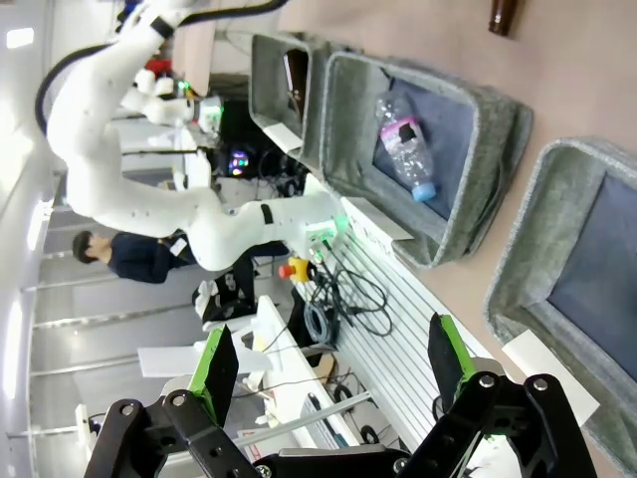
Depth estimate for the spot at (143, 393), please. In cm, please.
286.7 cm
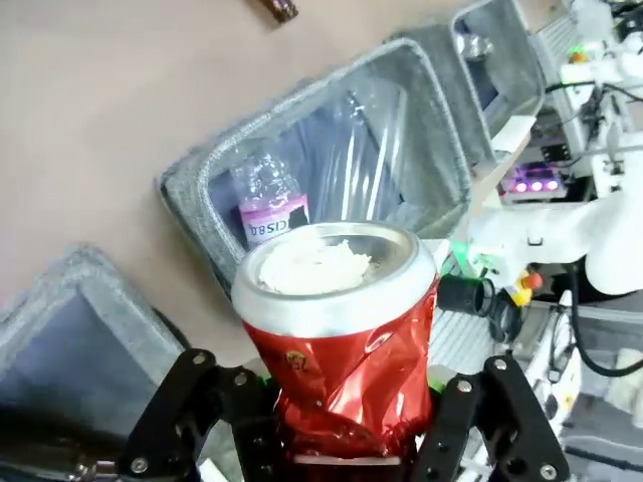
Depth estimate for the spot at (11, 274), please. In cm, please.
23.0 cm
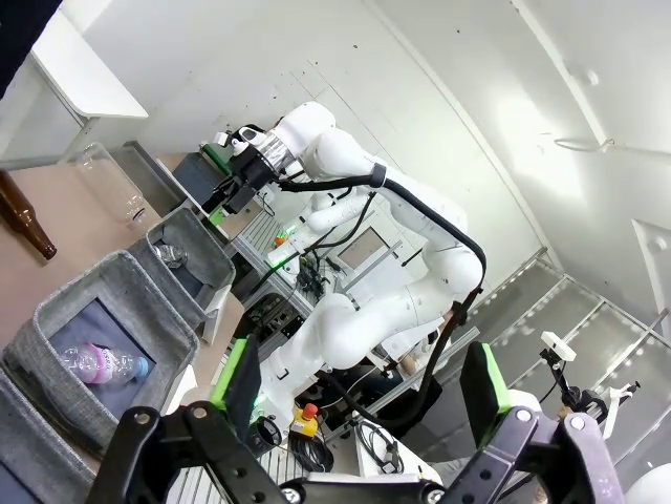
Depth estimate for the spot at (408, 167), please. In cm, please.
331.8 cm
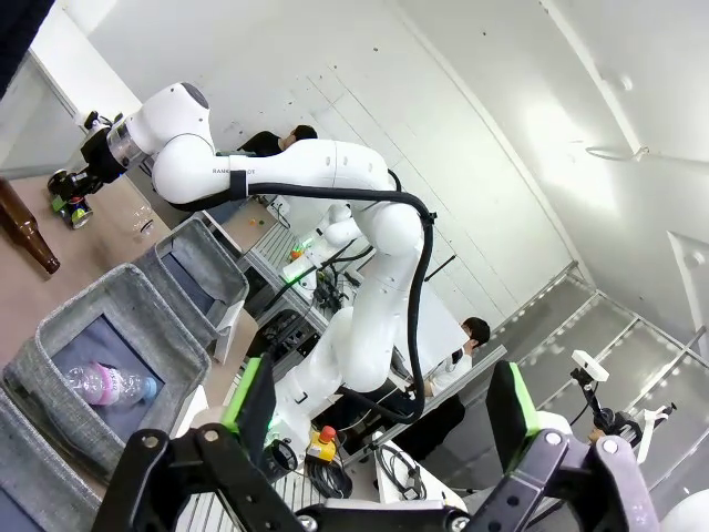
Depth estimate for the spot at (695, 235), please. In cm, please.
173.7 cm
